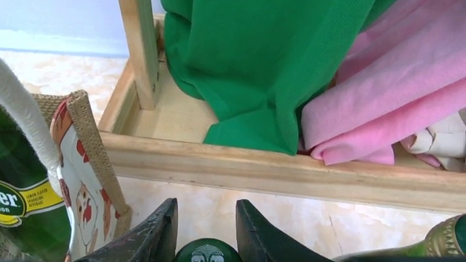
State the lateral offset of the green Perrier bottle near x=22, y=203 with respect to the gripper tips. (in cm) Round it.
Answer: left by 11 cm
